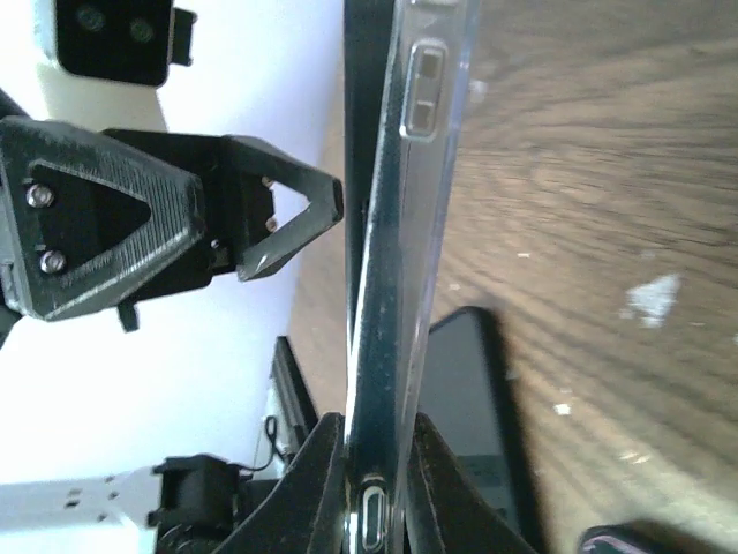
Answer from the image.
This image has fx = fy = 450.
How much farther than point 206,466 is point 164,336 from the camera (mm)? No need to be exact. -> About 248 millimetres.
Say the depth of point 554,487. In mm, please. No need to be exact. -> About 181 millimetres.
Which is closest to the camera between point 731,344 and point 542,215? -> Point 731,344.
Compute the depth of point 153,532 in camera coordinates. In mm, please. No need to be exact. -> About 379 millimetres.
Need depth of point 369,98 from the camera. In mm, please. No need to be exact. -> About 59 millimetres.
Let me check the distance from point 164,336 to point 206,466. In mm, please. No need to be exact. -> About 306 millimetres.
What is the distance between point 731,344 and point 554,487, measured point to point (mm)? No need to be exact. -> About 90 millimetres.
